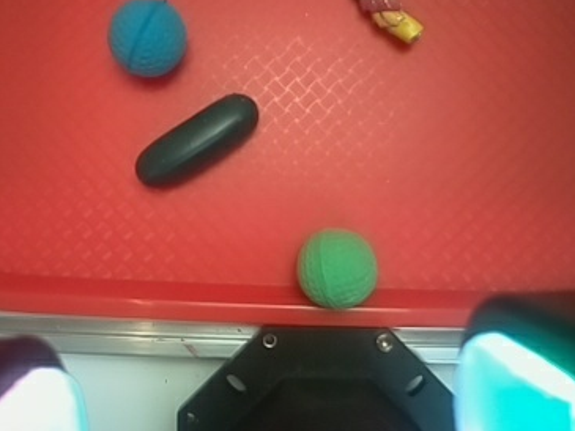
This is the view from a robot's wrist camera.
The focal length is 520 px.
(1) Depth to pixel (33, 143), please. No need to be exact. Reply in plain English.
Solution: Depth: 284 mm.
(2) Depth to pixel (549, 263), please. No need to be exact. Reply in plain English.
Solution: Depth: 293 mm.
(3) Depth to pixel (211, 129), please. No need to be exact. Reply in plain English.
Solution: Depth: 269 mm.
